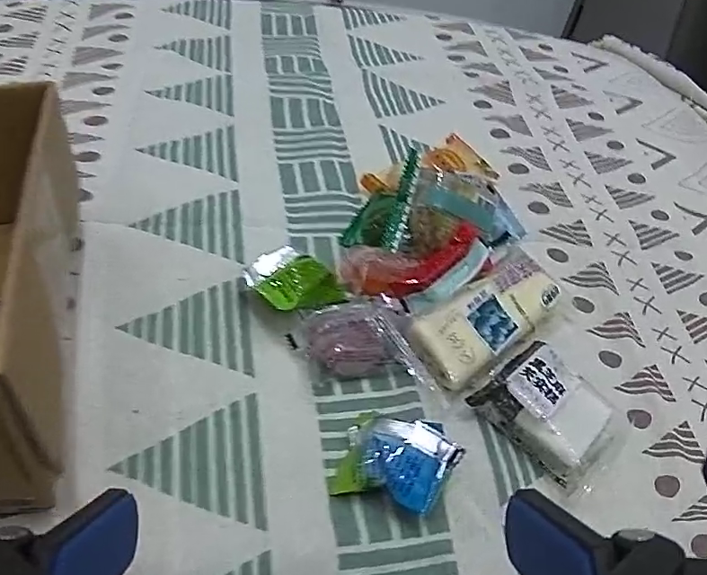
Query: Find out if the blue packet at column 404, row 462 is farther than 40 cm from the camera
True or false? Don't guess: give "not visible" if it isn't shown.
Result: false
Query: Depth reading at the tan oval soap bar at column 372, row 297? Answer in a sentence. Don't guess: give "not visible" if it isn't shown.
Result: not visible
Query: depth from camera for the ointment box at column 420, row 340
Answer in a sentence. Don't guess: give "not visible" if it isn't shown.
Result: not visible
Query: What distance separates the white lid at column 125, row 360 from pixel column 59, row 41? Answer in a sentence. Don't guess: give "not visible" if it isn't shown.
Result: not visible
